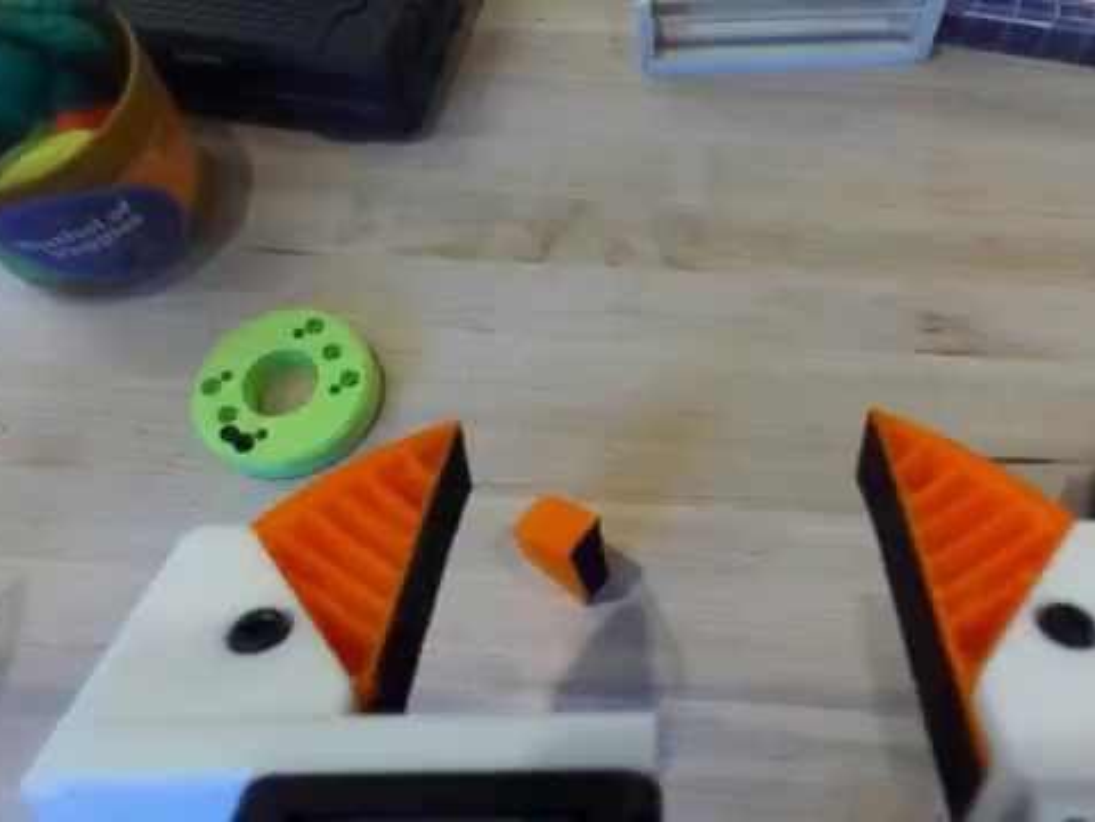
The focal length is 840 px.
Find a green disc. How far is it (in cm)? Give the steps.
Location: (284, 444)
Endpoints: (200, 438), (371, 352)
Apparent size = √((371 - 200)² + (438 - 352)²) = 191 px
Actual size ≈ 9.0 cm
Distance from the camera = focal length · actual size / apparent size = 840 · 9.0 / 191 = 39.6 cm
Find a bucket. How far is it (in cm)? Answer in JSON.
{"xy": [80, 227], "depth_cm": 40.7}
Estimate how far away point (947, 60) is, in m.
0.53
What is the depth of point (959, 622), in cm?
12.2
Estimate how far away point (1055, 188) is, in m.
0.49
